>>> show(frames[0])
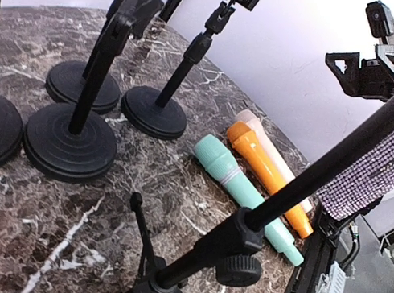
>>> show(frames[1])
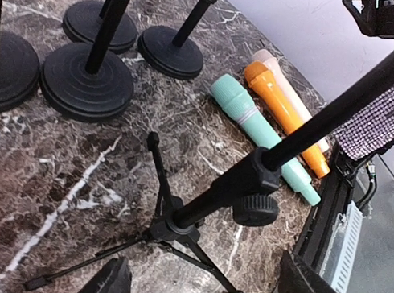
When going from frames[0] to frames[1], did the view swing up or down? down
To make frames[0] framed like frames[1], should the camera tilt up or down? down
